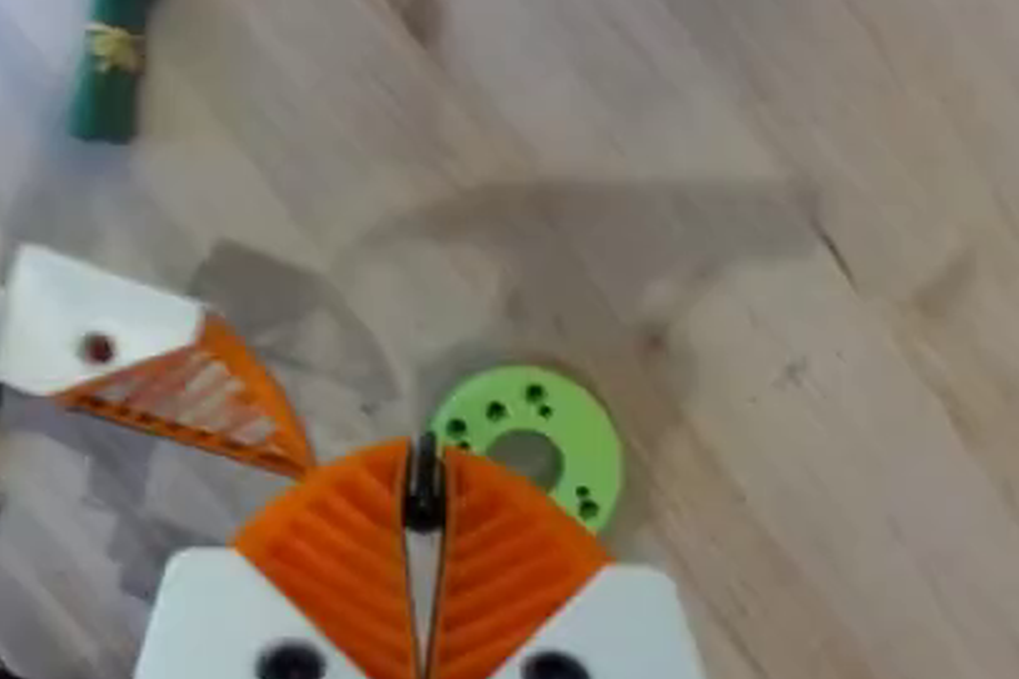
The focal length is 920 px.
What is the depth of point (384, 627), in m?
0.129
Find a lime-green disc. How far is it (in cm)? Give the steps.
Pixel: (517, 404)
Opposite edges: (461, 384), (622, 479)
Apparent size = sqrt((622 - 461)^2 + (479 - 384)^2) = 187 px
True size ≈ 8.3 cm
Distance from the camera = focal length * true size / apparent size = 920 * 8.3 / 187 = 40.8 cm
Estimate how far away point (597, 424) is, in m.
0.399
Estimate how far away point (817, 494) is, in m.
0.421
